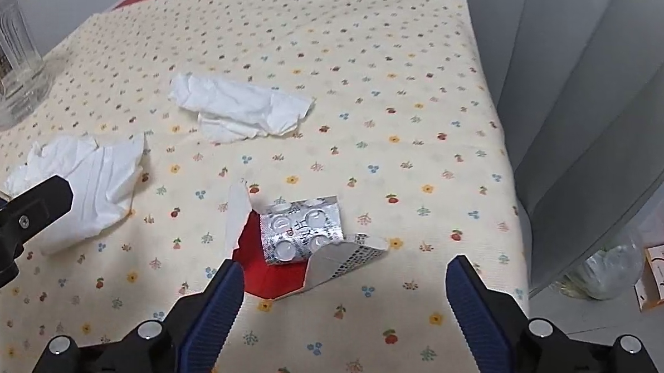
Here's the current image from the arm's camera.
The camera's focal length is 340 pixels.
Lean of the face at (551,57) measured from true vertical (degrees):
18
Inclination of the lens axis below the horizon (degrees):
51
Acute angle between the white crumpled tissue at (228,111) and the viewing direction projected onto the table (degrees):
79
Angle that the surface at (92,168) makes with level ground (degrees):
7
